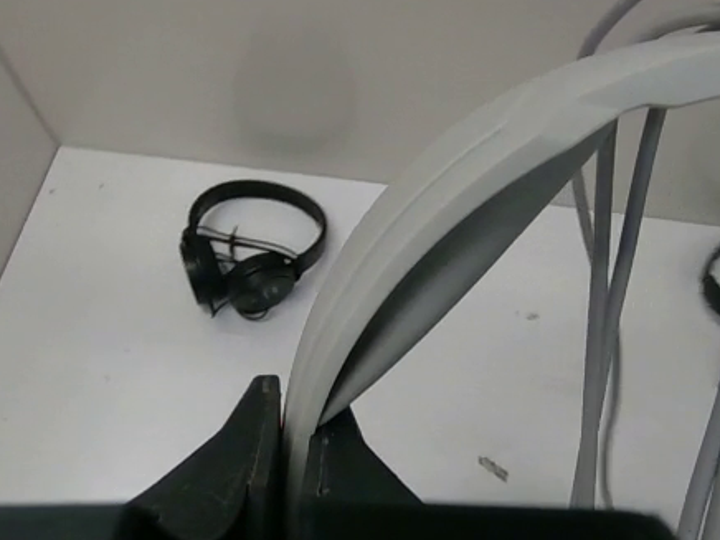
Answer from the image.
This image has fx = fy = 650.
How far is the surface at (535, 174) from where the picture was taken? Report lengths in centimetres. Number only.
11.7

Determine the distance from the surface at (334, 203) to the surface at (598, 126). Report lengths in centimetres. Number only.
64.1

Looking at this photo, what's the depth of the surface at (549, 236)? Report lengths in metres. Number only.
0.730

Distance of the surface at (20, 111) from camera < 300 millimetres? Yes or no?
No.

